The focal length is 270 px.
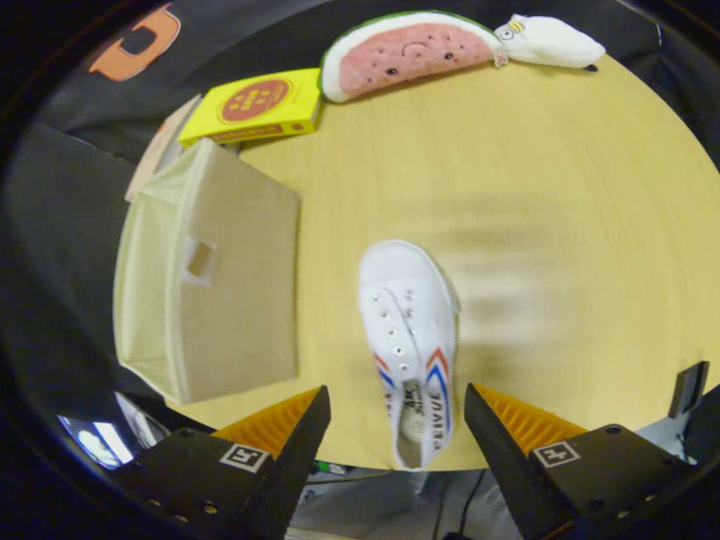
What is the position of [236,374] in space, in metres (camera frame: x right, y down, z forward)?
(-0.118, 0.107, 0.216)

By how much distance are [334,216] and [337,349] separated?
176 mm

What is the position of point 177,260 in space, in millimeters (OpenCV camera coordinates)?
(-145, -9, 180)

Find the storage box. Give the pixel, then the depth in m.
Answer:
[216, 284], 0.213 m

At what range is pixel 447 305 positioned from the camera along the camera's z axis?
226mm

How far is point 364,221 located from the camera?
304 mm

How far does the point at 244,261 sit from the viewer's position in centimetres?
24.6

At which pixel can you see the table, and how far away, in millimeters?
(572, 215), 210 millimeters

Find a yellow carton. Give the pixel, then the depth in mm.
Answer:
(254, 107), 349 mm

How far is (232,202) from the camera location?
0.762ft

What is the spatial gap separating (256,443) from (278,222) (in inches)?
10.29

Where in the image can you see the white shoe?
(410,334)

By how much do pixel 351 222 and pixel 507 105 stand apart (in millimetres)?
276

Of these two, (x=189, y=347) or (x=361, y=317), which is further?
(x=361, y=317)

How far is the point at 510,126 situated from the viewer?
252 millimetres

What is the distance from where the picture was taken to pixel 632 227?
0.176 m

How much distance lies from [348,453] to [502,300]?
0.273 metres

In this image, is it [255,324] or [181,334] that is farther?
[255,324]

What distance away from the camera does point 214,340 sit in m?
0.202

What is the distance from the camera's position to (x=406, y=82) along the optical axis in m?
0.329
